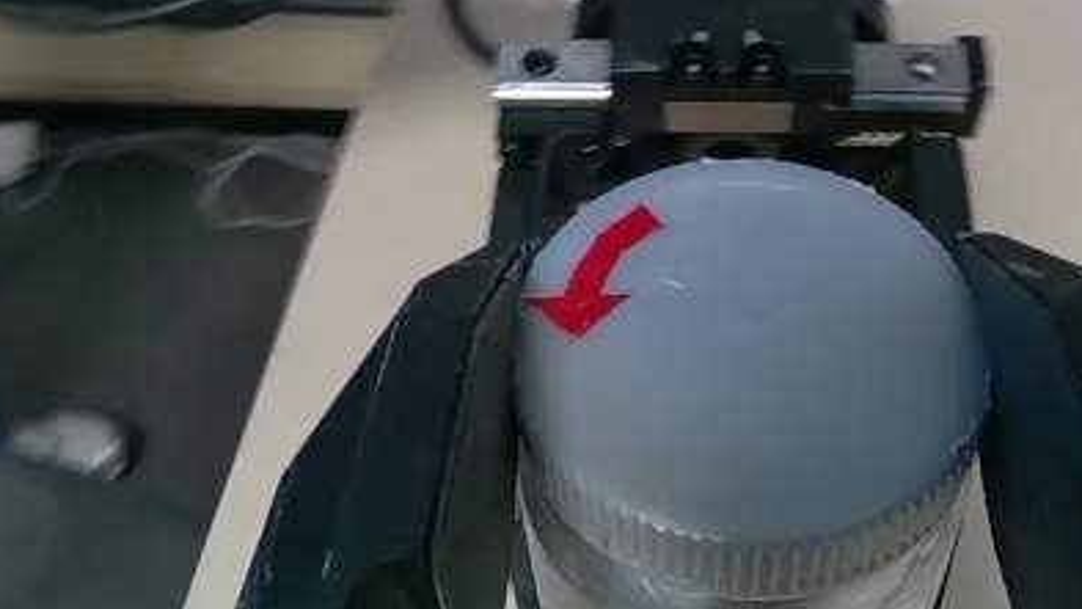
Prompt: What's the distance from my viewpoint to the grey round cap in cm? Digits only.
Response: 11.3

Prompt: Looking at the grey round cap, how wide is it in cm? Digits only.
Response: 4.9

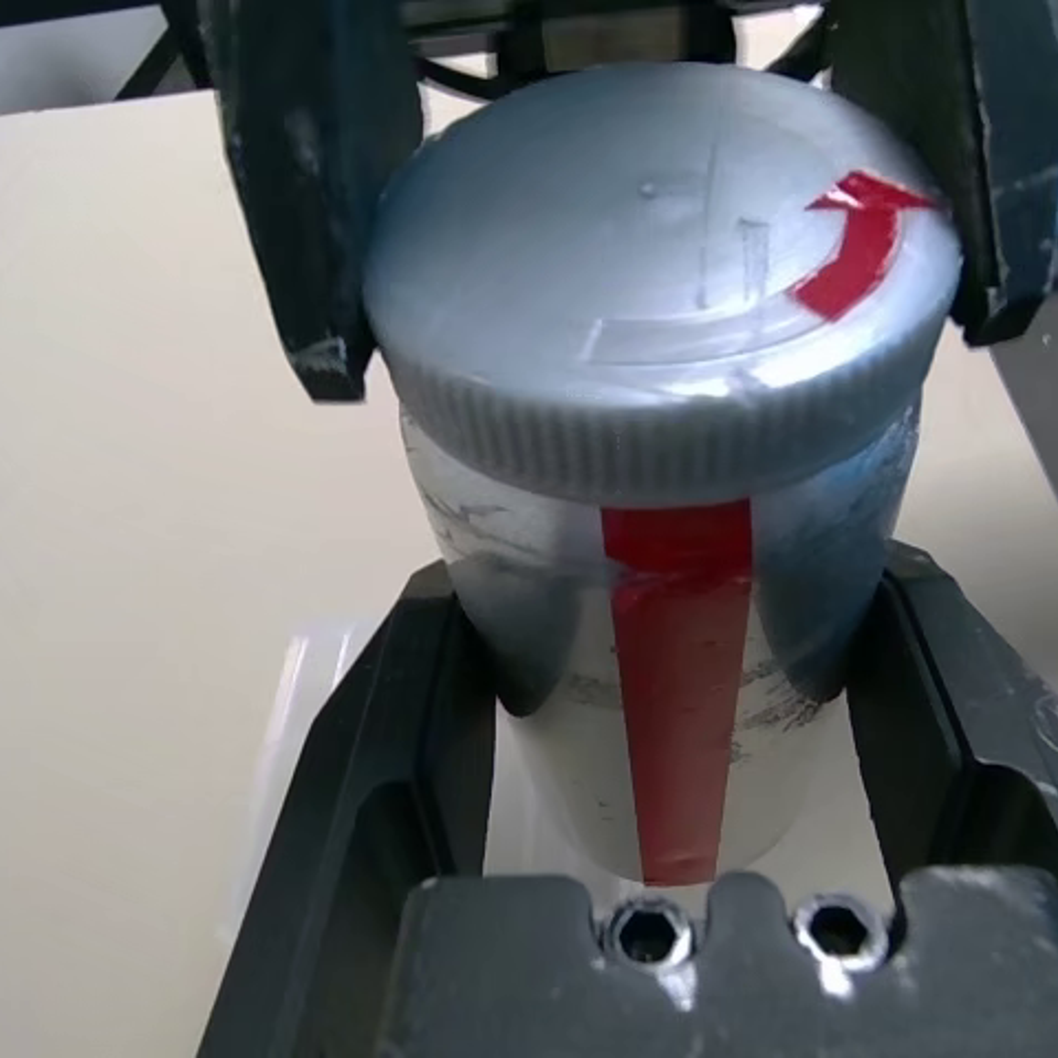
Prompt: What's the distance from my viewpoint to the grey round cap in cm? Digits only.
Response: 6.7

